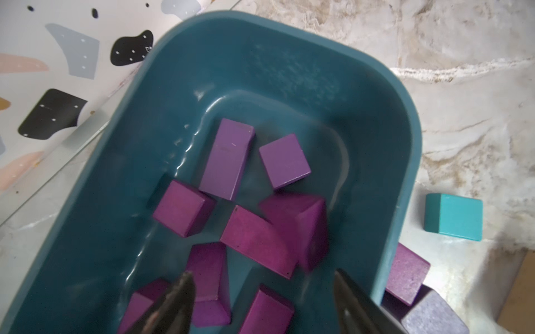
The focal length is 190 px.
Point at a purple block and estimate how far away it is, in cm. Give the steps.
Position in the image: (223, 171)
Opposite edges: (216, 195), (239, 122)
Apparent span = √((239 - 216)² + (195 - 122)²) = 77 px
Actual span ≈ 5.7 cm
Distance = focal length × actual span / apparent span = 190 × 5.7 / 77 = 14.1 cm
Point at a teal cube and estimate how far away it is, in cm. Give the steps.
Position in the image: (454, 213)
Opposite edges: (450, 235), (457, 196)
Apparent span = √((457 - 450)² + (235 - 196)²) = 40 px
Actual span ≈ 2.8 cm
Distance = focal length × actual span / apparent span = 190 × 2.8 / 40 = 13.3 cm
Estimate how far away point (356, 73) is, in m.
0.11
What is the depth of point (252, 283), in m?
0.15
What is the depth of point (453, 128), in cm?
16.1
